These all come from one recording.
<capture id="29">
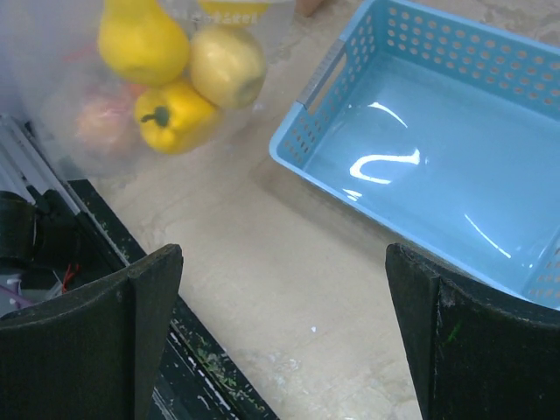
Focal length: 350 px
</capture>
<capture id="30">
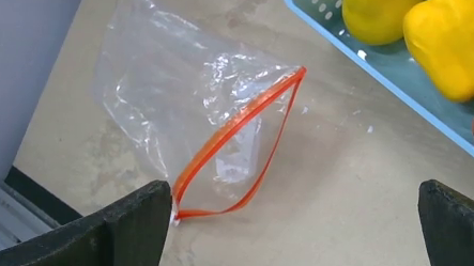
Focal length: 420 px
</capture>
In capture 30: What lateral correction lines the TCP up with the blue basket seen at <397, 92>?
Best guess: 7 centimetres right.

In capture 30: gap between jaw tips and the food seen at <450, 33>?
Estimated at 22 centimetres.

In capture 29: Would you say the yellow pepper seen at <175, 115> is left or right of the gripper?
Left for the yellow pepper seen at <175, 115>.

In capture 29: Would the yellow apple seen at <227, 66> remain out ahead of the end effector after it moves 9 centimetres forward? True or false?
true

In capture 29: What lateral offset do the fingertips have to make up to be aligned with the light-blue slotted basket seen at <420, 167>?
Looks like 15 centimetres right.

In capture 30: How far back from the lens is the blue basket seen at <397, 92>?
It's about 30 centimetres away.

